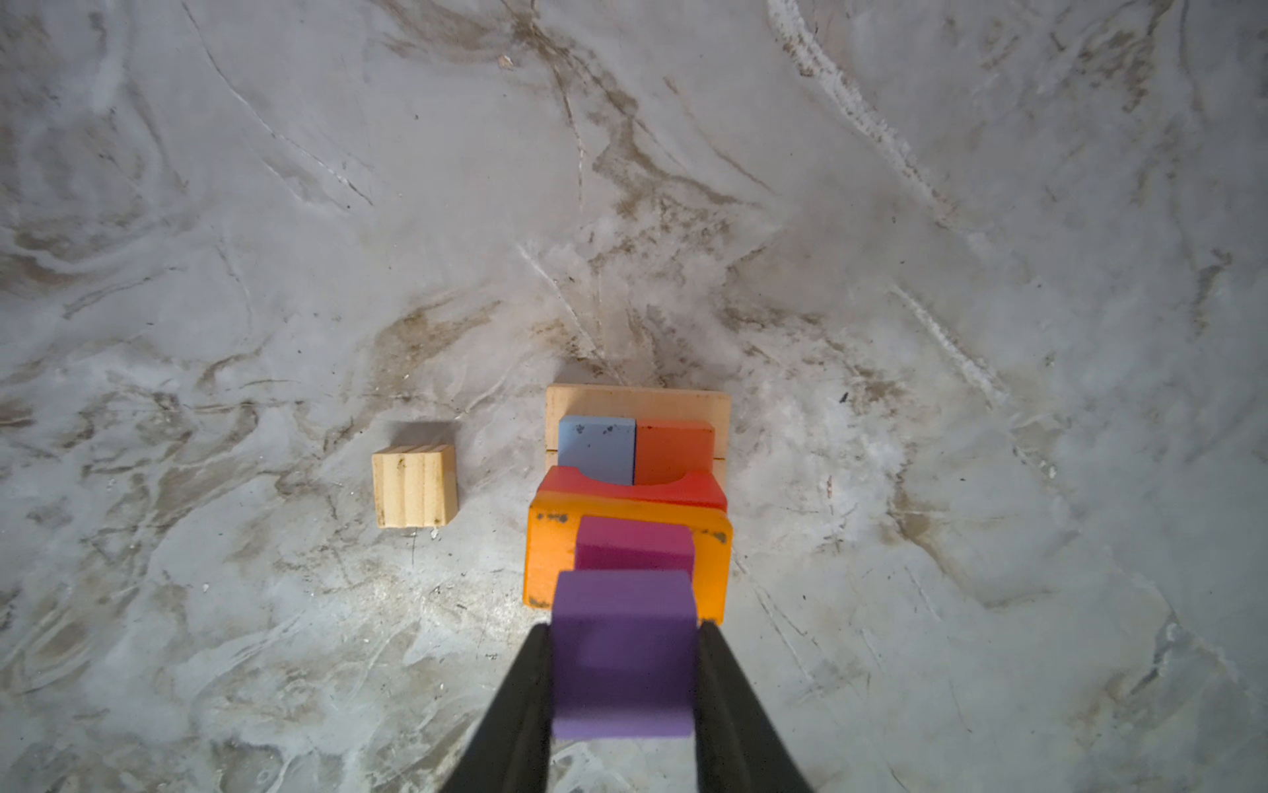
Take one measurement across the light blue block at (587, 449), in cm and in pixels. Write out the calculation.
Physical size ≈ 2.8 cm
Opposite edges: (558, 448), (634, 452)
Size in pixels = √((634 - 558)² + (452 - 448)²) = 76 px
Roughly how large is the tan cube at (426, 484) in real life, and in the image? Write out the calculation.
Physical size ≈ 3.2 cm
Opposite edges: (374, 488), (455, 483)
Size in pixels = √((455 - 374)² + (488 - 483)²) = 81 px
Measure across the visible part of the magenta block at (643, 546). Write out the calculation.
Physical size ≈ 3.0 cm
Opposite edges: (576, 542), (694, 549)
Size in pixels = √((694 - 576)² + (549 - 542)²) = 118 px
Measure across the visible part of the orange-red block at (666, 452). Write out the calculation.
Physical size ≈ 2.9 cm
Opposite edges: (634, 452), (713, 452)
Size in pixels = 713 - 634 = 79 px
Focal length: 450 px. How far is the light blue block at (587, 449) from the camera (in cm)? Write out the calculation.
Distance from the camera = focal length × physical size / size in pixels = 450 × 2.8 / 76 = 16.6 cm
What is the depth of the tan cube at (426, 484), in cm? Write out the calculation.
Distance from the camera = focal length × physical size / size in pixels = 450 × 3.2 / 81 = 17.8 cm
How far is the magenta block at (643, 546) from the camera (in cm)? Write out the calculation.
Distance from the camera = focal length × physical size / size in pixels = 450 × 3.0 / 118 = 11.4 cm
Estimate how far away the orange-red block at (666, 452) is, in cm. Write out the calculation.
Distance from the camera = focal length × physical size / size in pixels = 450 × 2.9 / 79 = 16.5 cm
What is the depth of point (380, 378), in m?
0.194
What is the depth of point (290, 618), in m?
0.206
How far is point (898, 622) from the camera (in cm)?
20.6
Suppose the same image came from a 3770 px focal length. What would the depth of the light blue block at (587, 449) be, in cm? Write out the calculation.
Distance from the camera = focal length × physical size / size in pixels = 3770 × 2.8 / 76 = 138.9 cm
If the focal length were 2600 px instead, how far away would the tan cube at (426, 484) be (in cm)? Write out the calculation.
Distance from the camera = focal length × physical size / size in pixels = 2600 × 3.2 / 81 = 102.7 cm
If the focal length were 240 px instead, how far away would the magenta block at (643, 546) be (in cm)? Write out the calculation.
Distance from the camera = focal length × physical size / size in pixels = 240 × 3.0 / 118 = 6.1 cm
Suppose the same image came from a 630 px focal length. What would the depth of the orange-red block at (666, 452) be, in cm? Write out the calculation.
Distance from the camera = focal length × physical size / size in pixels = 630 × 2.9 / 79 = 23.1 cm
